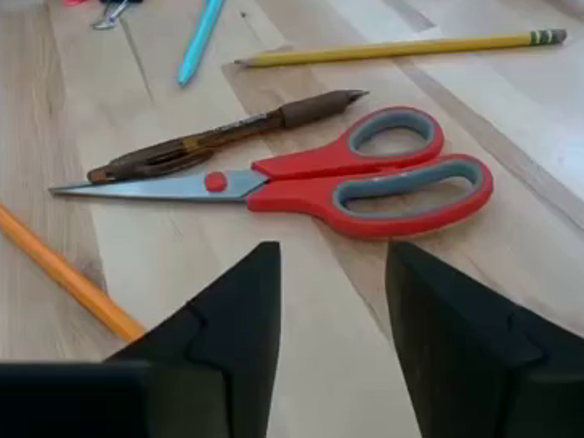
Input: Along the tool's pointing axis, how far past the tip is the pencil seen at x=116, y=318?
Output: 67 mm
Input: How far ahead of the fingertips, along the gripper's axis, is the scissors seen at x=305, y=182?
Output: 118 mm
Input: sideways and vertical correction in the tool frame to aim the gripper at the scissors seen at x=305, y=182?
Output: 3 mm left and 25 mm down
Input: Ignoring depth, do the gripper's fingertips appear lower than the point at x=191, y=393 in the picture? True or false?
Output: False
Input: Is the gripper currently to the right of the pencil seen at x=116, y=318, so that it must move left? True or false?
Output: True
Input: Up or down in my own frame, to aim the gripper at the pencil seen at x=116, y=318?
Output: Down
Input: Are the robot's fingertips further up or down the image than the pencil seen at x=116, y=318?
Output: Up
